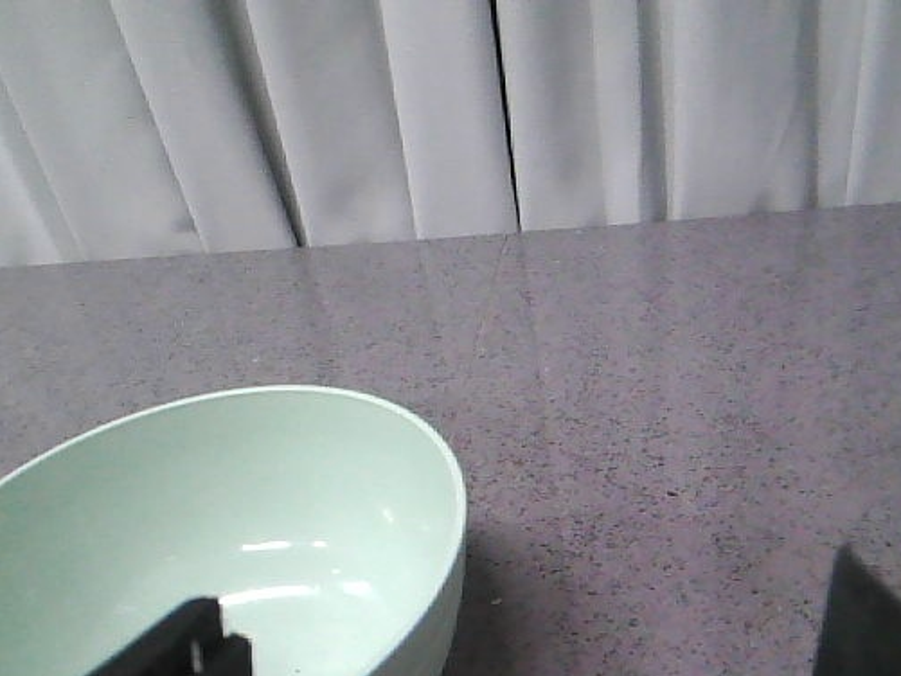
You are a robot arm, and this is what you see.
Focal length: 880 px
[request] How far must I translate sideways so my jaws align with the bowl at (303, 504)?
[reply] 9.8 centimeters left
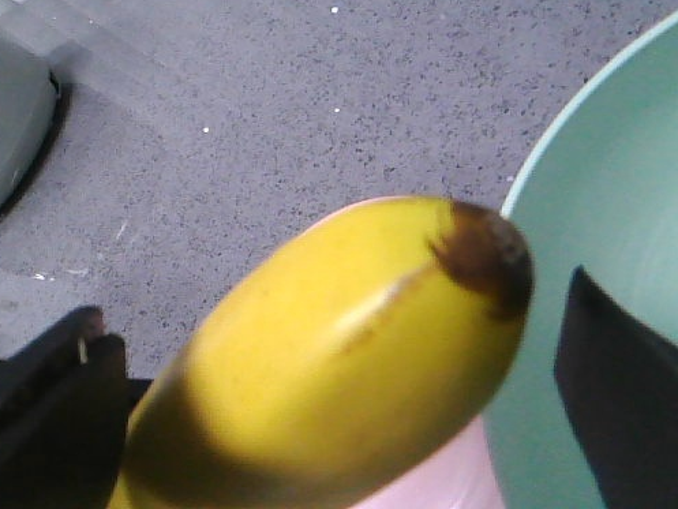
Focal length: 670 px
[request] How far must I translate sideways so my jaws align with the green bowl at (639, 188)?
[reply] 10.0 centimeters right
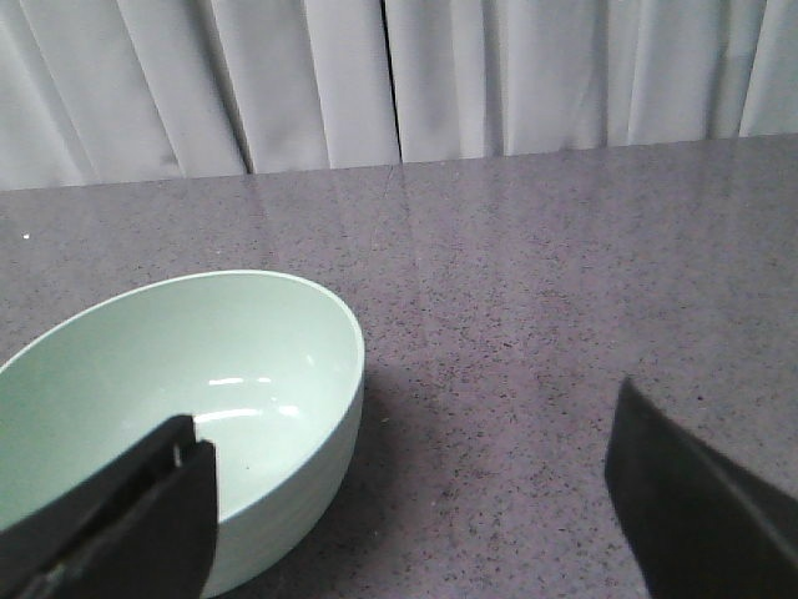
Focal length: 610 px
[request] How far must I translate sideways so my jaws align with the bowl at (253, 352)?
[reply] 9.7 centimeters left
